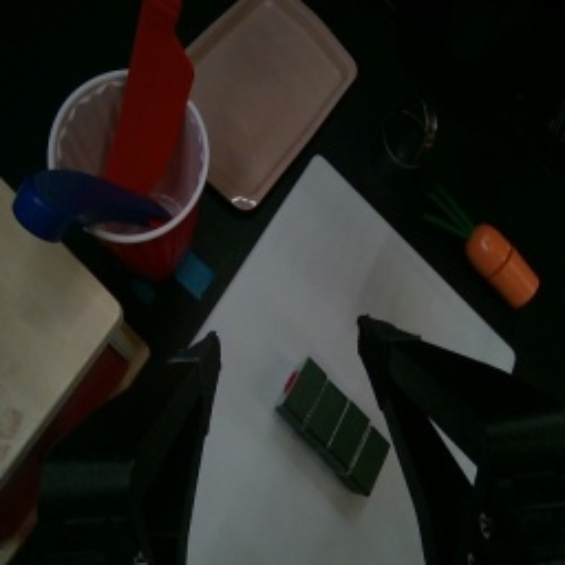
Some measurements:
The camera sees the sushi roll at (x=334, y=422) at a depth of 0.275 meters.
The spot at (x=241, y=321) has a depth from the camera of 0.318 meters.
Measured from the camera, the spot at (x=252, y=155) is 0.360 meters away.
